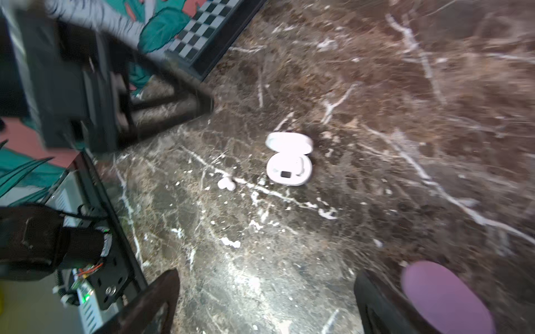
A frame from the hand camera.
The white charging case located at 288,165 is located 0.167 m from the end effector's fingertips.
